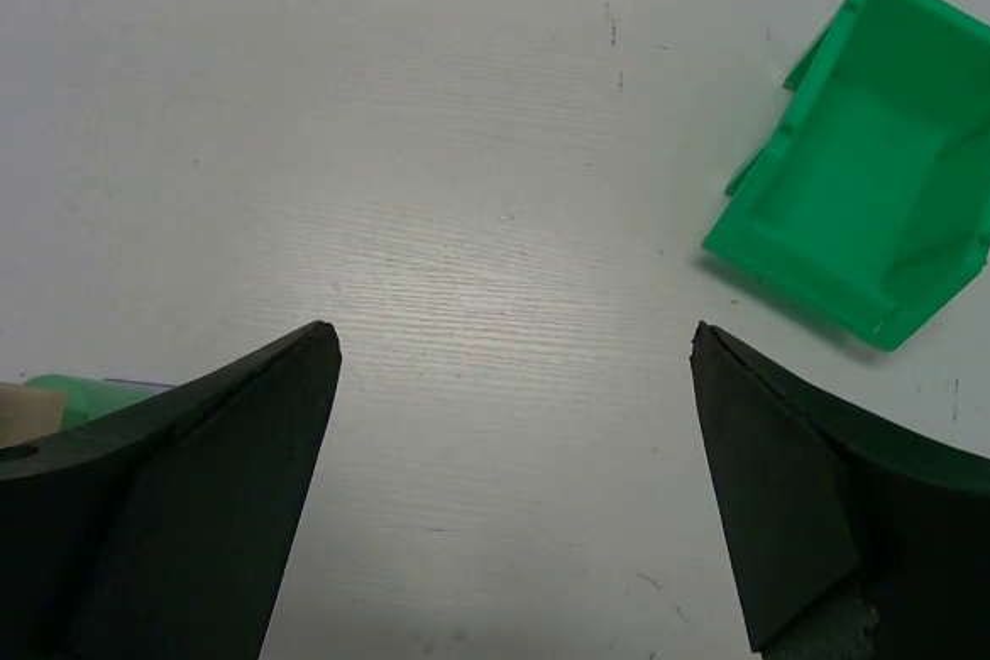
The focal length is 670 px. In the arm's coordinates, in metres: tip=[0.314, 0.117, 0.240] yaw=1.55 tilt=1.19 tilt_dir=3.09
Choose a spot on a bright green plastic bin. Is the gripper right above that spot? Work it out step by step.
Bright green plastic bin: at (867, 210)
Spot straight below the gripper: (503, 419)
Offset right in the picture ≈ 0.225 m
Offset up in the picture ≈ 0.131 m
Picture right, in the arm's axes = (cos(yaw), sin(yaw)) = (cos(1.55), sin(1.55)) = (0.021, 1.000)
Picture up, in the arm's axes = (-sin(yaw), cos(yaw)) = (-1.000, 0.021)
Move = offset right · picture right + offset up · picture up = 0.225 · (0.021, 1.000) + 0.131 · (-1.000, 0.021) = (-0.126, 0.228) m
Target = tip + move = (0.314, 0.117) + (-0.126, 0.228) = (0.188, 0.345) m
Distance to move = √((-0.126)² + 0.228²) = 0.260 m
Lined up (within 0.02 m)? 0.260 ≥ 0.02, so no
